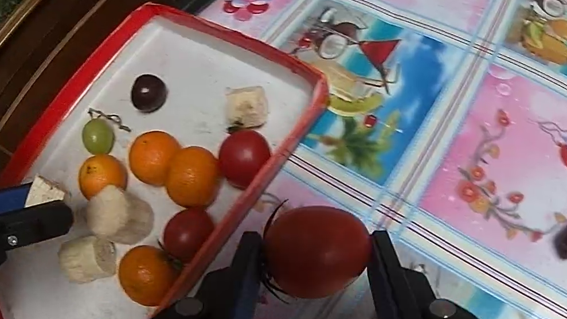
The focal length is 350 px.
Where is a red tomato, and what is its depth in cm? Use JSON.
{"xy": [319, 259], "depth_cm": 10.1}
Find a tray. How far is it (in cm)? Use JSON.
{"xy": [250, 194], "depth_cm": 18.2}
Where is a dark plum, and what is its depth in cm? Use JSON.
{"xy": [148, 93], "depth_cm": 22.9}
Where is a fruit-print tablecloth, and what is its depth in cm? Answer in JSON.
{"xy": [535, 143], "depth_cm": 18.5}
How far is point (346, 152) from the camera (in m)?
0.209
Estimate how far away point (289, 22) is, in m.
0.269
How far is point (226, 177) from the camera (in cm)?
19.4
